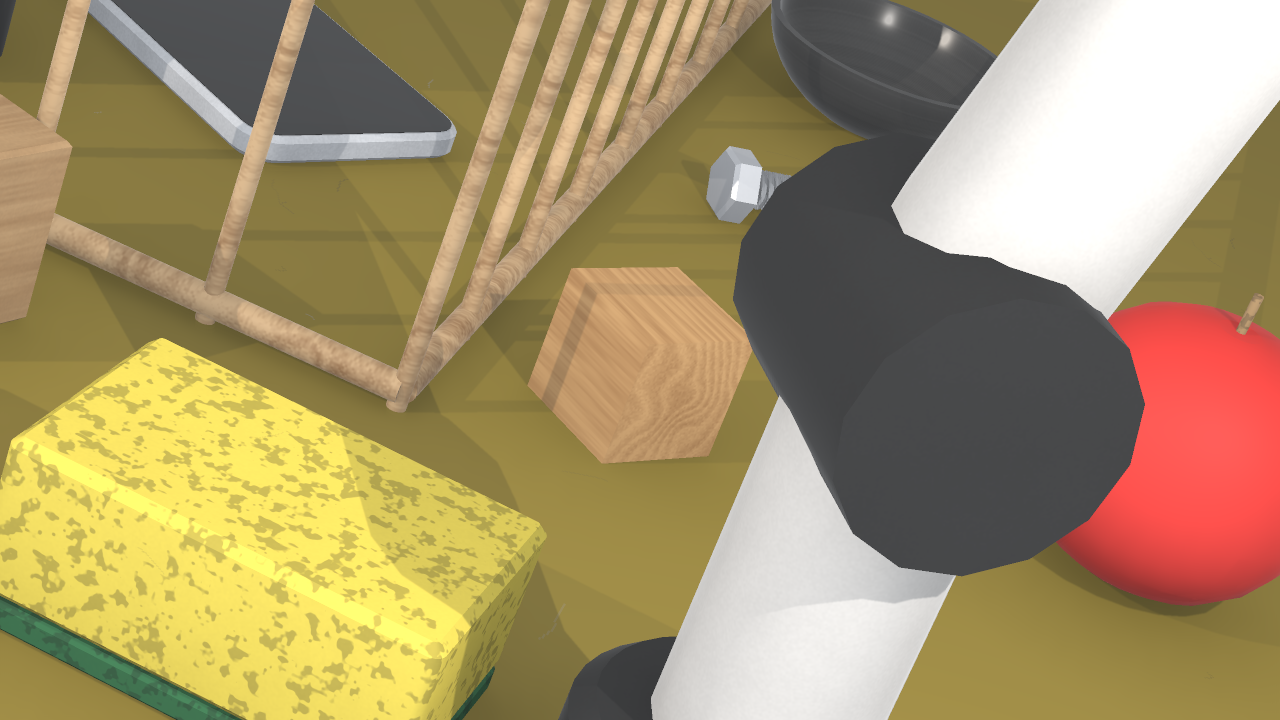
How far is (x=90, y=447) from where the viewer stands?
48.0 cm

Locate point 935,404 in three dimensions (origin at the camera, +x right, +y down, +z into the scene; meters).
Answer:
(0.046, 0.007, 0.414)

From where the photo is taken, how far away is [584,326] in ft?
2.06

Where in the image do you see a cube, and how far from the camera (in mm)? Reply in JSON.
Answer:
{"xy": [640, 363], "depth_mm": 611}

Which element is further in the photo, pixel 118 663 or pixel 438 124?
pixel 438 124

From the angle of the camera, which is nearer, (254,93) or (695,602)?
(695,602)

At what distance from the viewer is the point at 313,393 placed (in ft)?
1.99

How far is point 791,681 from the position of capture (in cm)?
45.1

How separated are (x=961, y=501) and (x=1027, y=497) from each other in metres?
0.01

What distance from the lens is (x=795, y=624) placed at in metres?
0.45

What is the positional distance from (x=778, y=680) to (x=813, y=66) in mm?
425

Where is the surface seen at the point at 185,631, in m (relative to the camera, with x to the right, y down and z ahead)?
(-0.081, 0.048, 0.477)

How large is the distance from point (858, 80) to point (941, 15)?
188 millimetres

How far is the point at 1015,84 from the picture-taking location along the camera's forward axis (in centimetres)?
41.7

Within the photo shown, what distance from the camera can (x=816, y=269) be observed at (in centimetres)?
43.3

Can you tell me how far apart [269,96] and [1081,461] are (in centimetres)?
23.5

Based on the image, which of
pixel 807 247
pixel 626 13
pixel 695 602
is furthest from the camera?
pixel 626 13

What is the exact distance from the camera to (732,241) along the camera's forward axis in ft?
2.50
